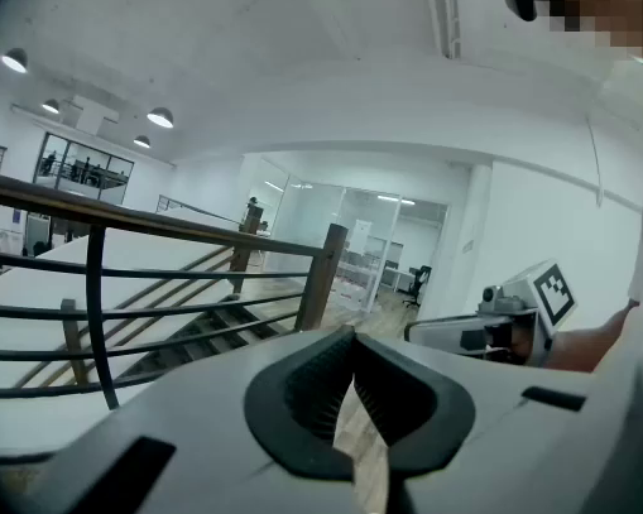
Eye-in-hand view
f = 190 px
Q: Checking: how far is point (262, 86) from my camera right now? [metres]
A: 2.569 metres.
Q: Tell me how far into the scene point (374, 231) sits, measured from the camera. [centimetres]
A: 357.1 centimetres.
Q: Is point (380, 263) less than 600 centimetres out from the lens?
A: yes
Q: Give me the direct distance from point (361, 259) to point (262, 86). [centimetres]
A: About 364.1 centimetres apart.
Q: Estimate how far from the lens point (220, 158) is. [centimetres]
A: Depth: 349.2 centimetres.
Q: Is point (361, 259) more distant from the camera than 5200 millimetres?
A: no
